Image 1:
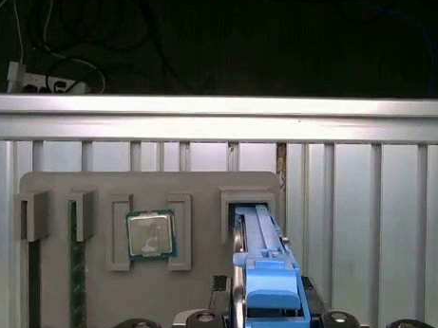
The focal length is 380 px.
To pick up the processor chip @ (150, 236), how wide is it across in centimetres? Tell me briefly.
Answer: Something like 3.6 cm.
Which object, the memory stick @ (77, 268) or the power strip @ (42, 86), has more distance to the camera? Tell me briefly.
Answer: Probably the power strip.
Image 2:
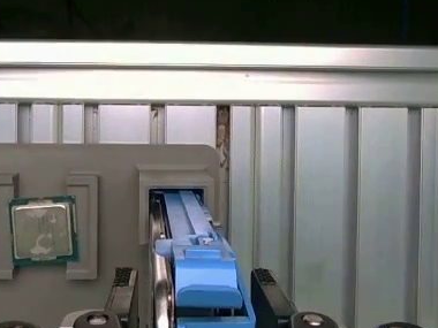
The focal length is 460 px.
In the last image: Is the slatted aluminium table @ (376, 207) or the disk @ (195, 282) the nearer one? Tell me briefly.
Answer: The nearer one is the disk.
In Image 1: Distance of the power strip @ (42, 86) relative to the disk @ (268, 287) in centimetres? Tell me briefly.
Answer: I'd say 116.0 cm.
